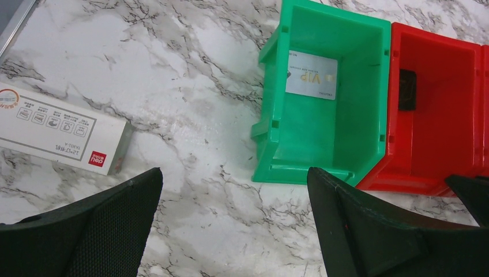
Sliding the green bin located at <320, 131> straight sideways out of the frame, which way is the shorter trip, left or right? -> Right
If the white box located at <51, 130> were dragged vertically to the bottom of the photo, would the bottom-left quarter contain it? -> Yes
